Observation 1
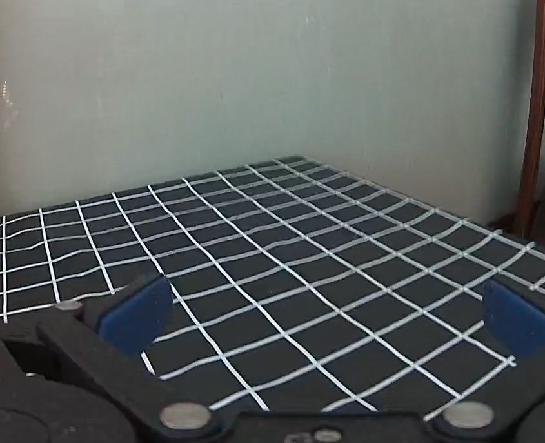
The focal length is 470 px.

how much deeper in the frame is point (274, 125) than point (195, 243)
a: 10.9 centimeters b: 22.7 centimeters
b: 22.7 centimeters
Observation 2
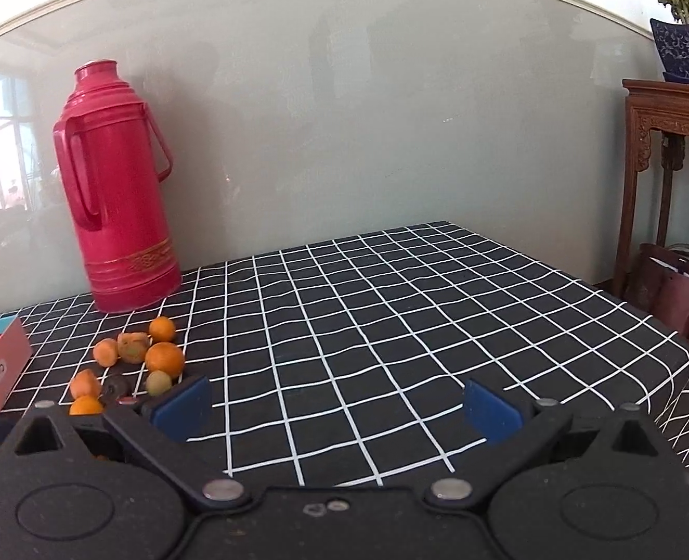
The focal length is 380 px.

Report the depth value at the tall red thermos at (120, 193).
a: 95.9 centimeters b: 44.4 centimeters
b: 44.4 centimeters
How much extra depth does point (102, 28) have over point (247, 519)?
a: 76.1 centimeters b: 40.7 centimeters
b: 40.7 centimeters
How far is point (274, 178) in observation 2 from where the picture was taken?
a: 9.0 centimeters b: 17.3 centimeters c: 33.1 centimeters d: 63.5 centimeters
d: 63.5 centimeters
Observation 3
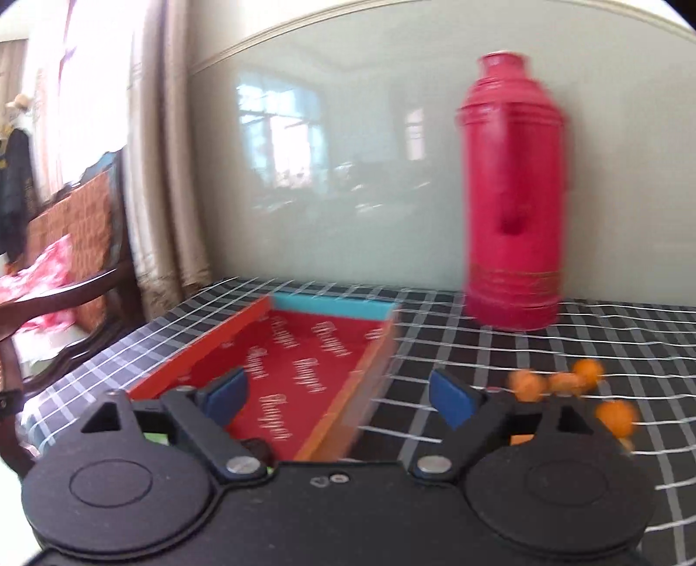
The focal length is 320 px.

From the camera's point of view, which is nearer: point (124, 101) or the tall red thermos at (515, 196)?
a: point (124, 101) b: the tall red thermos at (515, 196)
b: the tall red thermos at (515, 196)
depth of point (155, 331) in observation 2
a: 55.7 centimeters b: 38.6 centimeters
b: 38.6 centimeters
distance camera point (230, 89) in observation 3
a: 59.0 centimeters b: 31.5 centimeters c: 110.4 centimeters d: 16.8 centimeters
a: 59.0 centimeters
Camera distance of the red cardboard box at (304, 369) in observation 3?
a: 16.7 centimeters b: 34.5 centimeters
b: 34.5 centimeters
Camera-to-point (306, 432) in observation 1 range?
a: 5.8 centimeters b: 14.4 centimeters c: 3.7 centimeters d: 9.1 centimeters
a: 5.8 centimeters
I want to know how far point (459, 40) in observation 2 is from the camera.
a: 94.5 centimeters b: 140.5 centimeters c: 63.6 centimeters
c: 63.6 centimeters
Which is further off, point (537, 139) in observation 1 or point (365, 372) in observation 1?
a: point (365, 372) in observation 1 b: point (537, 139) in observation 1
b: point (537, 139) in observation 1
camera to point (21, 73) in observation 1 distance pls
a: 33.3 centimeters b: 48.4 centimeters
b: 48.4 centimeters
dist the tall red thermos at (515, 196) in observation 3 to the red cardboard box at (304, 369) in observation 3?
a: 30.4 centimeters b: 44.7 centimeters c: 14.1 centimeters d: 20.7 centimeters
a: 30.4 centimeters
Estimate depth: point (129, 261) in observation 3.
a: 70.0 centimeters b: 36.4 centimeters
a: 70.0 centimeters
